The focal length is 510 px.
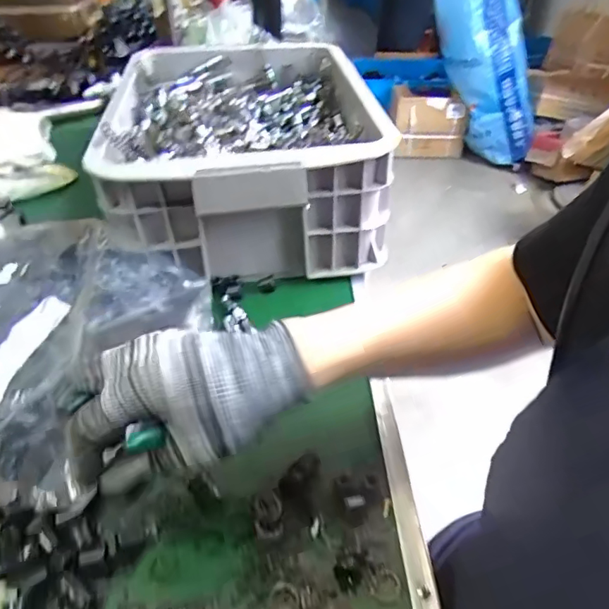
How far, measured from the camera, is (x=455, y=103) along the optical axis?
1.921 m

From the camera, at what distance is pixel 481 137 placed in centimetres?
194.4

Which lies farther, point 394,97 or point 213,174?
point 394,97

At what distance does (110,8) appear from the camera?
2.665 ft

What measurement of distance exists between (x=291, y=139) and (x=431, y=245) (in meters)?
1.400

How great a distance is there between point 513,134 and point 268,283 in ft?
5.473

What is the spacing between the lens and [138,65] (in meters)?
0.587

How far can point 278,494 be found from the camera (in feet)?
1.177

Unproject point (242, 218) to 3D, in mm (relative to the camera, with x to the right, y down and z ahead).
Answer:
(-57, -79, 468)

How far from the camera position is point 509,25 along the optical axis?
4.992ft

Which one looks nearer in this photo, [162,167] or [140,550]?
[140,550]

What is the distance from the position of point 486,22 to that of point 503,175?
2.121ft

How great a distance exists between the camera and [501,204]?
1.948 metres

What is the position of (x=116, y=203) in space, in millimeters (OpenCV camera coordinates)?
(-169, -91, 457)

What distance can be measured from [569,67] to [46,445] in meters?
1.981

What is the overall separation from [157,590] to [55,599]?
0.195 feet

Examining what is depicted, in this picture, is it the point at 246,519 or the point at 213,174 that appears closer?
the point at 246,519

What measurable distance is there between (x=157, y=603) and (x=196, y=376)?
15.3cm

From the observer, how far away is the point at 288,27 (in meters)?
1.114

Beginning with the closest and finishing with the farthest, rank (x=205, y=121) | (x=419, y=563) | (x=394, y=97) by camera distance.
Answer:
1. (x=419, y=563)
2. (x=205, y=121)
3. (x=394, y=97)

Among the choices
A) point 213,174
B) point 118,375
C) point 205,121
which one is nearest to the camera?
point 118,375

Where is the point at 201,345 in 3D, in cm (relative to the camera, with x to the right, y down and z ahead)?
(-5.8, 2.3, 28.7)

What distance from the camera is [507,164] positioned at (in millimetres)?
1976
